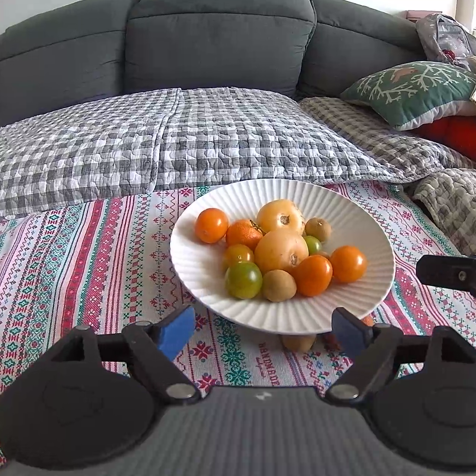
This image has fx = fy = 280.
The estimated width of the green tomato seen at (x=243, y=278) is 1.1 inches.
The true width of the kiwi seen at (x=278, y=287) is 1.1 inches.
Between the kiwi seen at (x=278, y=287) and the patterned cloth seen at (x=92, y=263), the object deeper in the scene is the patterned cloth.
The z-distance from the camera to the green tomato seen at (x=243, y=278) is 8.2 inches.
